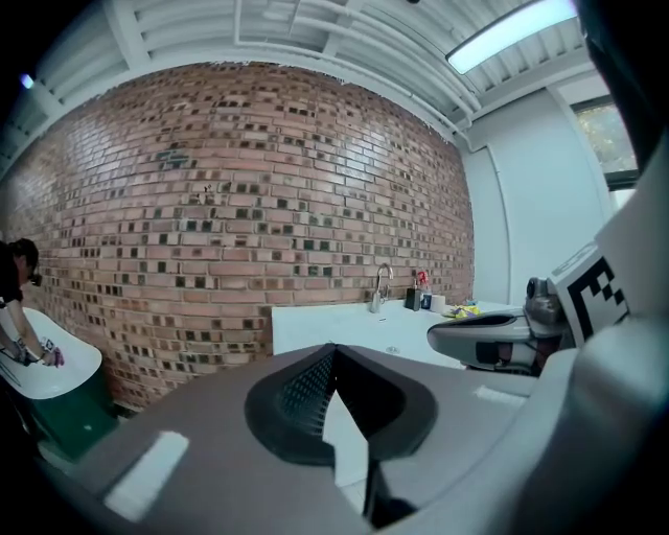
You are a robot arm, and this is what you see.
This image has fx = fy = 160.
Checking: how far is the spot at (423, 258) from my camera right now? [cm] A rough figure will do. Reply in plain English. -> From the lens, the spot at (423, 258) is about 100 cm away.
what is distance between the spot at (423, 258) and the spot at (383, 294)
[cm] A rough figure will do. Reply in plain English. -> The real-world distance between the spot at (423, 258) and the spot at (383, 294) is approximately 44 cm.
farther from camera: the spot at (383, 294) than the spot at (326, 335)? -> Yes.
